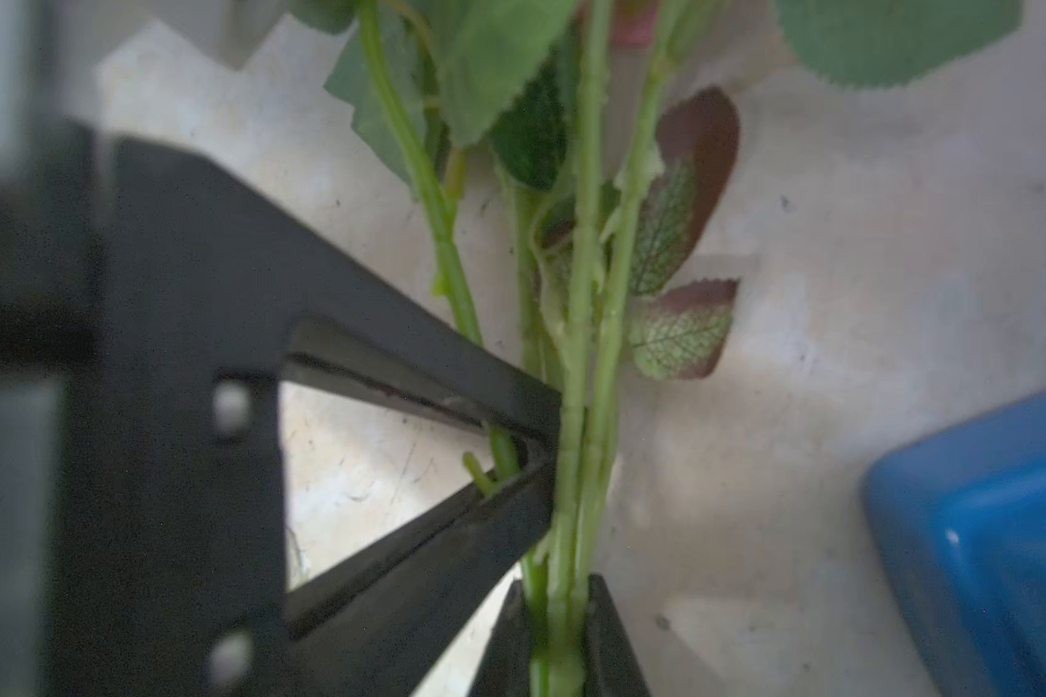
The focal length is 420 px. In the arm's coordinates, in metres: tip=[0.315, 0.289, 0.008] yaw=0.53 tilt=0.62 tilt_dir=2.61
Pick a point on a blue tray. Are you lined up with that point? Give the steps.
Blue tray: at (1026, 520)
Going straight down, the gripper lands at: (563, 575)
Gap right in the image ≈ 0.071 m
Gap up in the image ≈ 0.027 m
Image right, in the arm's axes = (cos(yaw), sin(yaw)) = (cos(0.53), sin(0.53)) = (0.863, 0.506)
Image up, in the arm's axes = (-sin(yaw), cos(yaw)) = (-0.506, 0.863)
Move = gap right × image right + gap up × image up = 0.071 × (0.863, 0.506) + 0.027 × (-0.506, 0.863) = (0.048, 0.059) m
Goal = tip + move = (0.315, 0.289) + (0.048, 0.059) = (0.363, 0.348) m
Length of the move = √(0.048² + 0.059²) = 0.076 m
Lined up (within 0.02 m)? 0.076 ≥ 0.02, so no
